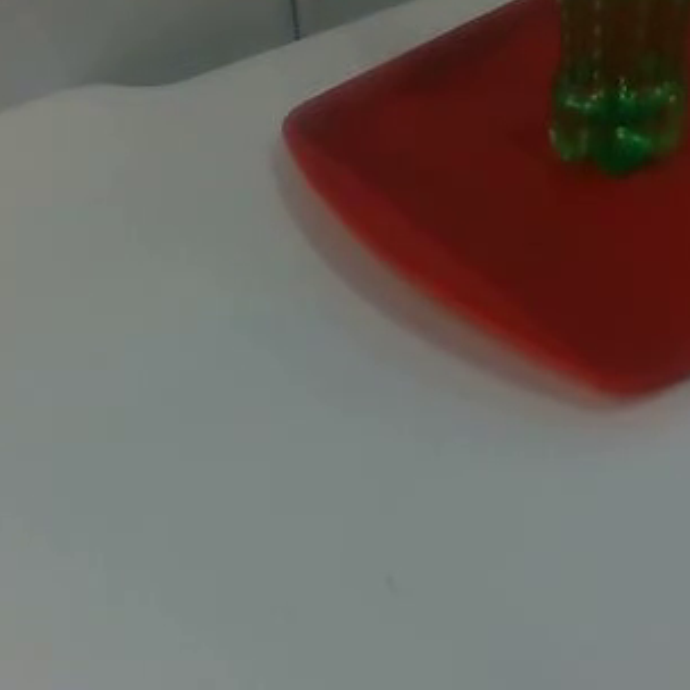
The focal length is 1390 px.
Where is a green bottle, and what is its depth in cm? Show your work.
Location: (620, 94)
Opposite edges: (558, 69), (683, 73)
Size in the image = sqrt((683 - 558)^2 + (73 - 69)^2) = 125 px
Real size: about 5.5 cm
Depth = focal length * real size / size in the image = 1390 * 5.5 / 125 = 61.2 cm
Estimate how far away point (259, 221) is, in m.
0.659
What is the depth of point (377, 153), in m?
0.677
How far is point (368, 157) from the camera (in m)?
0.673
